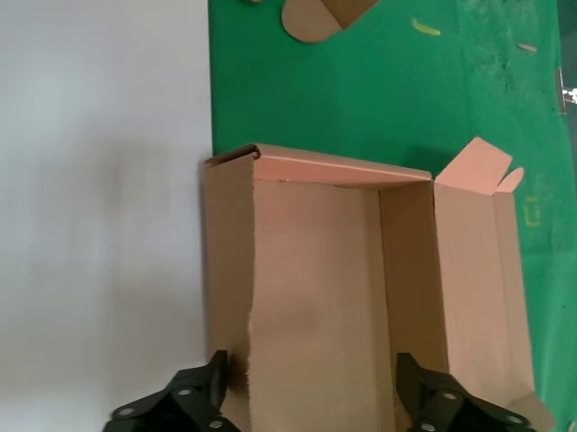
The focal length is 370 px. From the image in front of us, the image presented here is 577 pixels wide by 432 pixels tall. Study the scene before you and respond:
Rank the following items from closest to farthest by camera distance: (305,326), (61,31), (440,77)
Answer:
(61,31) < (305,326) < (440,77)

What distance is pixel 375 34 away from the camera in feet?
1.148

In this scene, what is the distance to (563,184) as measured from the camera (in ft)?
1.783

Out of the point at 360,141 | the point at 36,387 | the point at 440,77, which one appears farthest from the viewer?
the point at 440,77

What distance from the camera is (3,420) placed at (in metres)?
0.171

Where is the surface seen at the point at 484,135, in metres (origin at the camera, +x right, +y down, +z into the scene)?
(0.235, -0.096, 0.437)

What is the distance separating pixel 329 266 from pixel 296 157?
113mm

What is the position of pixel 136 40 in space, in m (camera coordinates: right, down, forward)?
(-0.092, -0.106, 0.223)

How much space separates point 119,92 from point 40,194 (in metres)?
0.072

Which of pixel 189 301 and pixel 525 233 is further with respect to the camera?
pixel 525 233

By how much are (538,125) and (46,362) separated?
0.615 meters

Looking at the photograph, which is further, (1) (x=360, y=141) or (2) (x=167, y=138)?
(1) (x=360, y=141)

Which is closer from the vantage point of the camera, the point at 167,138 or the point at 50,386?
the point at 50,386

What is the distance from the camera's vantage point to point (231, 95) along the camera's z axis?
0.258 meters

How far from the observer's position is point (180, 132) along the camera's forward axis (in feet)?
0.761

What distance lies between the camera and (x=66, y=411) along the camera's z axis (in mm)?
184

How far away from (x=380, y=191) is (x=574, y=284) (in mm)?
408

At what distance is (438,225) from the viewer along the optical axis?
0.302 m

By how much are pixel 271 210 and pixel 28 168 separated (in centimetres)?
14.2

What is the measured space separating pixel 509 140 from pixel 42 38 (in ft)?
1.619

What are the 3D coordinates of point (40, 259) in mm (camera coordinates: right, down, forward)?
(-125, 22, 185)

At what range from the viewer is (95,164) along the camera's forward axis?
0.667ft

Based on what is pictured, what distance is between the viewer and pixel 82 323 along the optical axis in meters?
0.192
